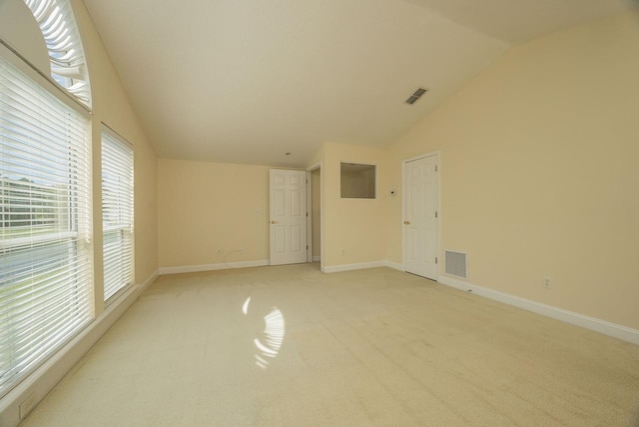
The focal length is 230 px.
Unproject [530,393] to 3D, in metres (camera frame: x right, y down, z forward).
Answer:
(1.30, 1.11, 1.41)

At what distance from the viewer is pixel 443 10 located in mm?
2303

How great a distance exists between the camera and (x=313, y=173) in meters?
5.55

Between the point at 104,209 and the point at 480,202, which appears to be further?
the point at 480,202

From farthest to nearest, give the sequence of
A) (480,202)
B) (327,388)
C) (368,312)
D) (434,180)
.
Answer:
1. (434,180)
2. (480,202)
3. (368,312)
4. (327,388)

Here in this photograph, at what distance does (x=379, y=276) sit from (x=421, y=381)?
2.57 metres

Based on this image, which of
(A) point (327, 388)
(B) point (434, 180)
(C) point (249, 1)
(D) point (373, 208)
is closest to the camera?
(A) point (327, 388)

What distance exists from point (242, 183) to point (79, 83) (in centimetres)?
306

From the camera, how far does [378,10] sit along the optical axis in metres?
2.26

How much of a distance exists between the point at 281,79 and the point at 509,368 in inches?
140

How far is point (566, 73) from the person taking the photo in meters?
2.40

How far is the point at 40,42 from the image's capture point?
1479 mm

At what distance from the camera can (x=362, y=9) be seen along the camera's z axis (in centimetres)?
223

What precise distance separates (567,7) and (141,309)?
5.41 metres

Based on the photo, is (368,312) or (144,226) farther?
(144,226)

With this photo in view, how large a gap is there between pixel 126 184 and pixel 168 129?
1161 mm

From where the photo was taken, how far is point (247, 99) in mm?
3146

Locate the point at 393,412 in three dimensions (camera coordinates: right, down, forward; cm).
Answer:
(41, 110, 127)

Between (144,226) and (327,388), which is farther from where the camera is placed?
(144,226)

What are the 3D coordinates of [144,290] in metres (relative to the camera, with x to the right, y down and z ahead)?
(-2.57, 1.13, 3.37)

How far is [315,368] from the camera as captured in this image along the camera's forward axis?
165 cm

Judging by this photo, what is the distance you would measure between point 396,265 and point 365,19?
12.8ft

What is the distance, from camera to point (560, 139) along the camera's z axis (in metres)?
2.46
